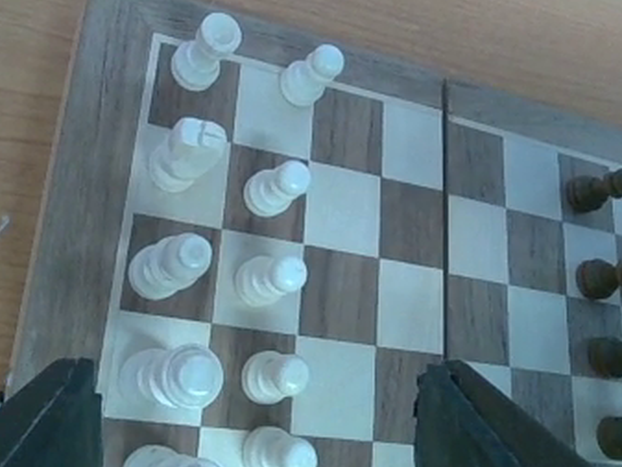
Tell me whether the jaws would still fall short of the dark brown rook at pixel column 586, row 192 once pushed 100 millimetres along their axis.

yep

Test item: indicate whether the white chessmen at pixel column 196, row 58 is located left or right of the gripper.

left

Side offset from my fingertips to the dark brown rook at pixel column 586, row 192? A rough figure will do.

right 135 millimetres

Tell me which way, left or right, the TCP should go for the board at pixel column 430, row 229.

right

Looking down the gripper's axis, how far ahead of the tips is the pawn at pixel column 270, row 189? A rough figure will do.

133 millimetres

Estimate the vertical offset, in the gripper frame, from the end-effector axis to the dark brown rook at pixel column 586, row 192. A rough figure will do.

down 71 millimetres

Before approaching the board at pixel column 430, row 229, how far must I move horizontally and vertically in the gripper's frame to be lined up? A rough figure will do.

right 64 millimetres; down 70 millimetres

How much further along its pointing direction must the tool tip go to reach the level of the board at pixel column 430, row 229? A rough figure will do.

161 millimetres

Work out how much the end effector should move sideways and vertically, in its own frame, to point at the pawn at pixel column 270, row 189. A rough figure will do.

right 3 millimetres; down 39 millimetres

